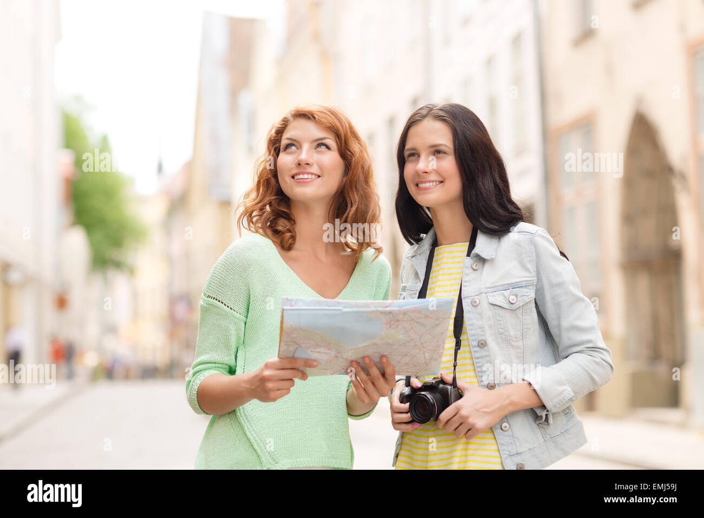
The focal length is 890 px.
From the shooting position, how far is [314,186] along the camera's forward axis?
8.59 ft

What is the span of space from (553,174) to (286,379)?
12743 mm

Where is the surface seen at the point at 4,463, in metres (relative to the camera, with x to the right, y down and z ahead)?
(-3.83, 2.24, 9.77)

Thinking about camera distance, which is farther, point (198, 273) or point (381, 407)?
point (198, 273)

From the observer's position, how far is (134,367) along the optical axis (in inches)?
1804

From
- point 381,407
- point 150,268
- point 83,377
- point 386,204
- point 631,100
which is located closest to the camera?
point 631,100

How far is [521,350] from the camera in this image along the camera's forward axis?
2432 millimetres

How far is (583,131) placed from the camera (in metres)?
13.7

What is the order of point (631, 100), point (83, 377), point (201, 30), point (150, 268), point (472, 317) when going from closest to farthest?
point (472, 317)
point (631, 100)
point (83, 377)
point (201, 30)
point (150, 268)

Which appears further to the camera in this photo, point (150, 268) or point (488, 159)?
point (150, 268)

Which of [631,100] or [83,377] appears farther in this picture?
[83,377]

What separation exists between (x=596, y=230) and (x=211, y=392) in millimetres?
11859

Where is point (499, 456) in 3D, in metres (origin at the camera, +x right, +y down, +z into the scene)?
(0.39, 0.52, 2.36)

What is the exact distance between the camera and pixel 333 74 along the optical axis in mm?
25766

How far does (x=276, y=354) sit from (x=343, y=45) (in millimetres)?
23753

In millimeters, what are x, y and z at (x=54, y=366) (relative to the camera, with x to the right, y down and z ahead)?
(-10219, 3680, 30578)

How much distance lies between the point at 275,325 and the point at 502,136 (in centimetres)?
1362

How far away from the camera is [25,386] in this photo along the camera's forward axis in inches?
1015

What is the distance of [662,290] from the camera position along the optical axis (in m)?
12.8

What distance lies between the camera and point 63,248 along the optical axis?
2578 centimetres

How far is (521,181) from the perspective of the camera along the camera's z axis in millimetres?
15086

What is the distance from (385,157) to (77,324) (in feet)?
42.8

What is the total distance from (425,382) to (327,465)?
36 cm
